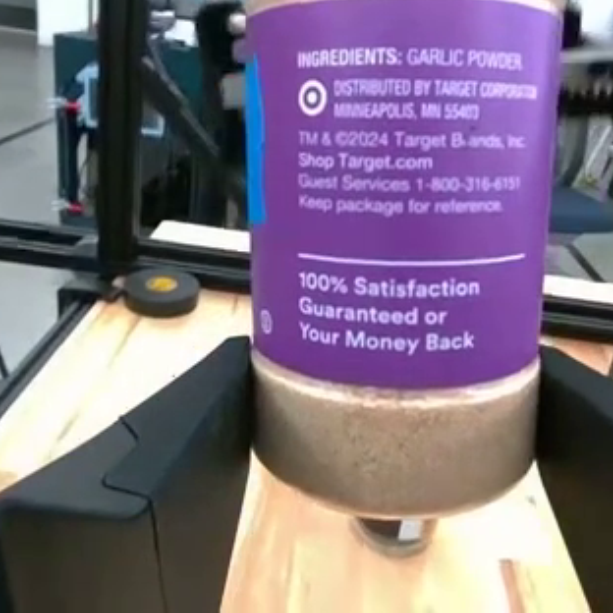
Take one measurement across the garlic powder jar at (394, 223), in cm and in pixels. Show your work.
True span ≈ 4.3 cm
Opposite edges: (250, 223), (547, 223)
Span in the image = 547 - 250 = 297 px
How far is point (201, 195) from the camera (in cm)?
266.1
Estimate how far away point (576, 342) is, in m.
0.721
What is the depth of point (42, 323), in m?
2.117
